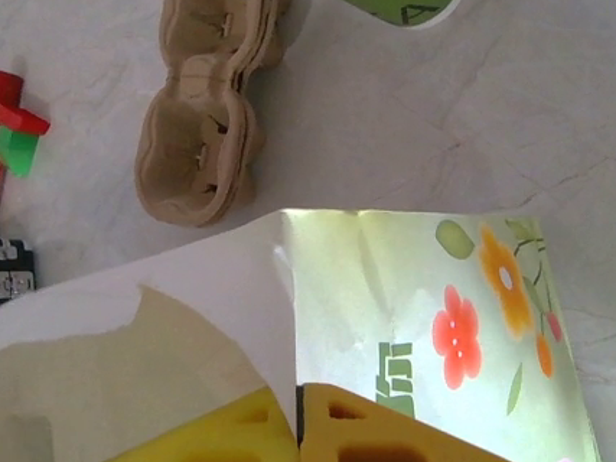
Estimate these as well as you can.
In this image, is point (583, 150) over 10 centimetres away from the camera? Yes
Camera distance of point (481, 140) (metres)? 0.341 metres
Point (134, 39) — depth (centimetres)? 54.1 centimetres
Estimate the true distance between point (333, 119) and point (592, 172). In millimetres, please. 172 millimetres
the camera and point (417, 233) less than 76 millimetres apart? No
